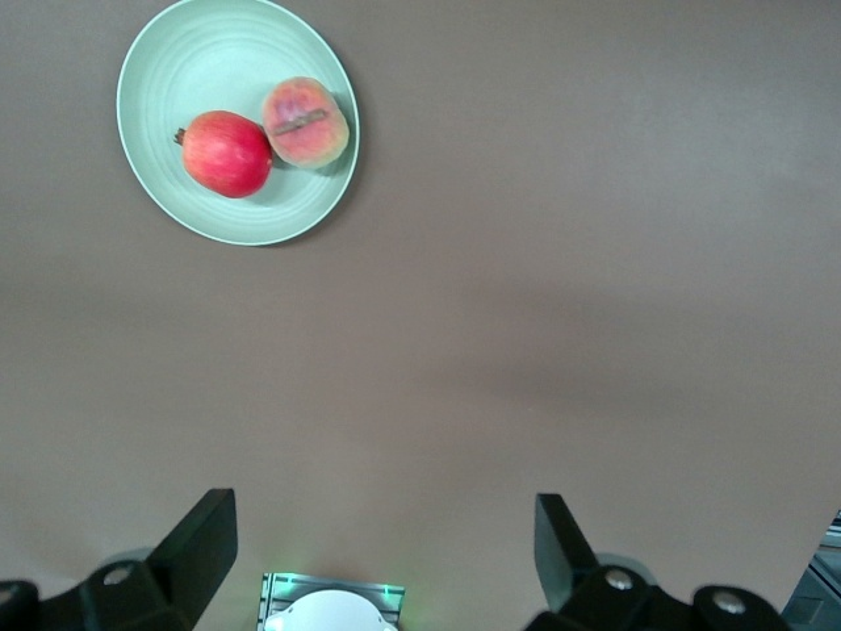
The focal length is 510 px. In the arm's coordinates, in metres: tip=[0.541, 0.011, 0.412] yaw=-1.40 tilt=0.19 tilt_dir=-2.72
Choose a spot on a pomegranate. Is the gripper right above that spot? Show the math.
Pomegranate: at (226, 154)
Where the gripper would land: (391, 262)
Offset right in the image ~ -0.140 m
Offset up in the image ~ 0.112 m
Image right, in the arm's axes = (cos(yaw), sin(yaw)) = (cos(-1.40), sin(-1.40)) = (0.170, -0.985)
Image up, in the arm's axes = (-sin(yaw), cos(yaw)) = (0.985, 0.170)
Move = offset right * image right + offset up * image up = -0.140 * (0.170, -0.985) + 0.112 * (0.985, 0.170) = (0.087, 0.157) m
New position = tip + move = (0.541, 0.011) + (0.087, 0.157) = (0.628, 0.168) m
Distance to move = sqrt(0.087**2 + 0.157**2) = 0.179 m
Lined up (within 0.02 m)? 0.179 >= 0.02, so no
